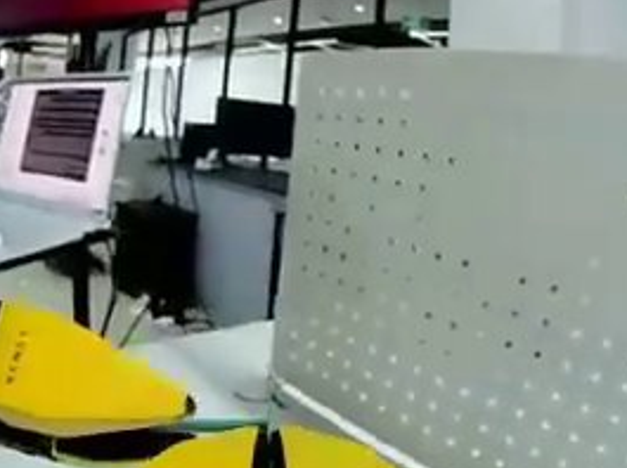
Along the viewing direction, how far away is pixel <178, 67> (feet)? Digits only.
17
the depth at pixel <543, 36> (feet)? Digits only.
7
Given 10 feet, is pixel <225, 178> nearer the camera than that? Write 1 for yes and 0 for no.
1
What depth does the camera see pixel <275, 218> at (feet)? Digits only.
8
